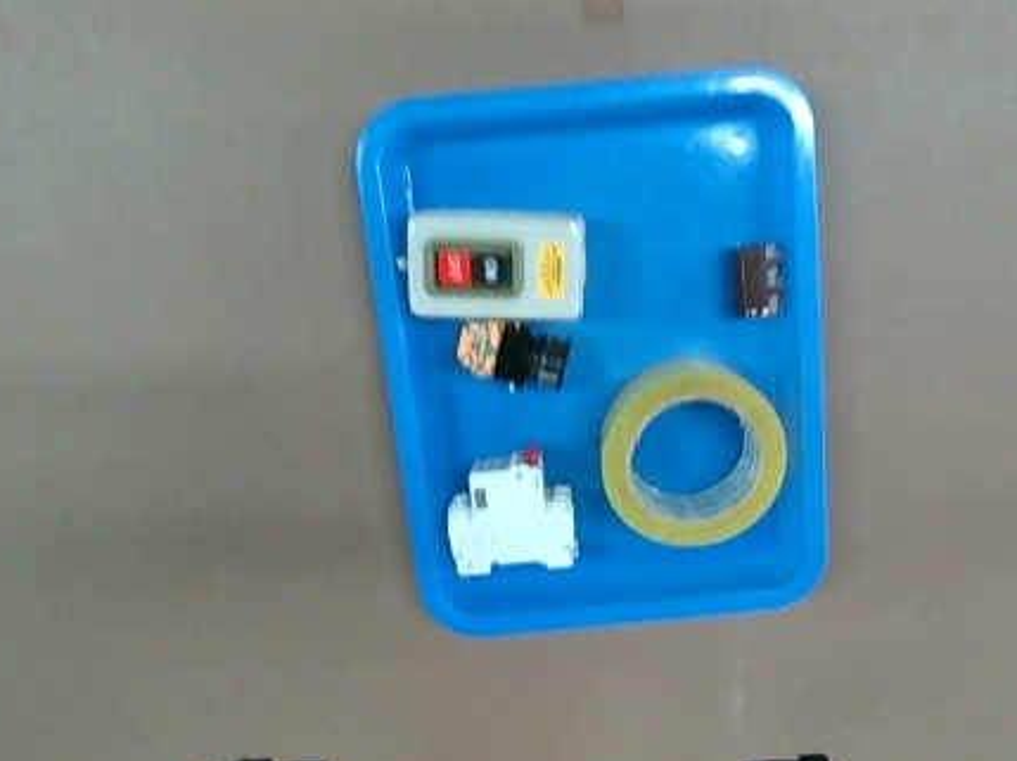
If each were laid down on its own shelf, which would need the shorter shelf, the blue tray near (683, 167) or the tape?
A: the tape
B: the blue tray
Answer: A
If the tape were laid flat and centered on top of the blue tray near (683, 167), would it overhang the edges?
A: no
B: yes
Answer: A
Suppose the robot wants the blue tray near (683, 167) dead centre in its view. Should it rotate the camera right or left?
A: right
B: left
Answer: A
